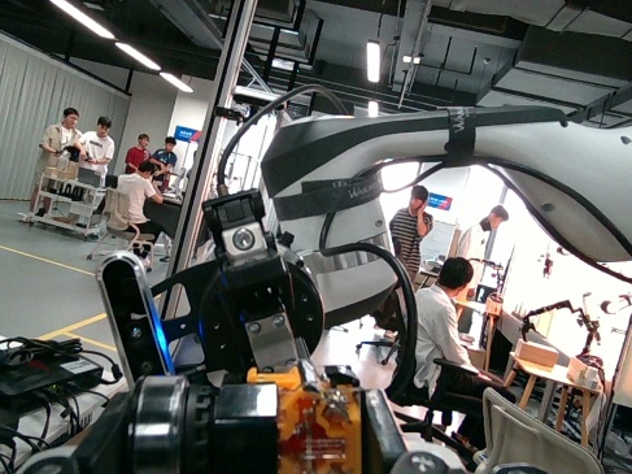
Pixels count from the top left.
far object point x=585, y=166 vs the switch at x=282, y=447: point x=585, y=166
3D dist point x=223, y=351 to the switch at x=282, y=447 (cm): 15.5
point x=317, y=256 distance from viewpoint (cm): 40.6
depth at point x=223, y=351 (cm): 28.5
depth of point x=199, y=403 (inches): 5.6
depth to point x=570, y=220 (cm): 41.1
